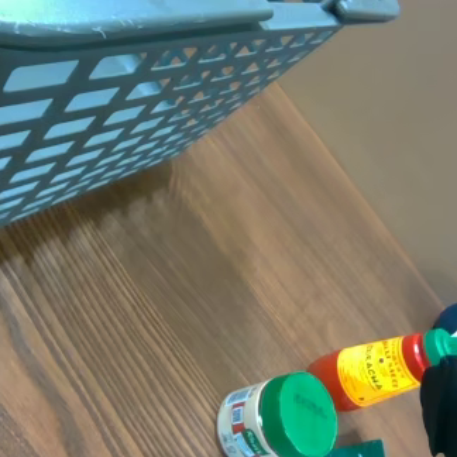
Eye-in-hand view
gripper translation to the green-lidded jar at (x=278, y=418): Right by 5 cm, then down by 22 cm, then forward by 17 cm
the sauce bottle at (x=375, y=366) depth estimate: 44 cm
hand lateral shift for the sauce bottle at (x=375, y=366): Right by 15 cm
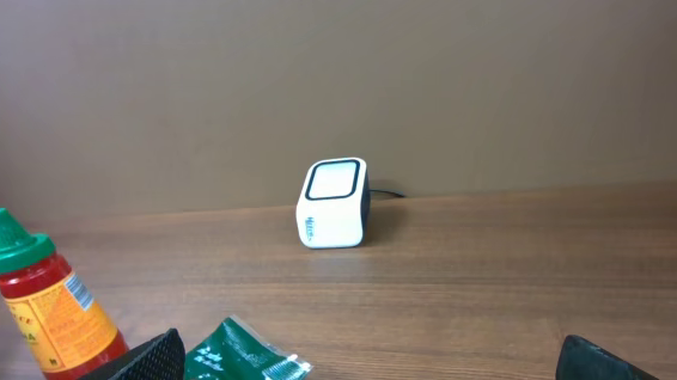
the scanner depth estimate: 52 cm
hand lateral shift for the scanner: Left by 5 cm
